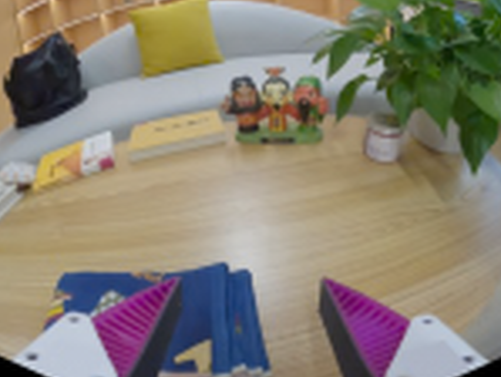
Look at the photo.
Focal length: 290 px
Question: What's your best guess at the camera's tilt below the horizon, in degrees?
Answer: around 38 deg

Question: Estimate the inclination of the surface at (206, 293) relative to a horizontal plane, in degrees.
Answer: around 15 deg

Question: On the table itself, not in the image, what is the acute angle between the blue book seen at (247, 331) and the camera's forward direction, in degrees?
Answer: around 6 deg

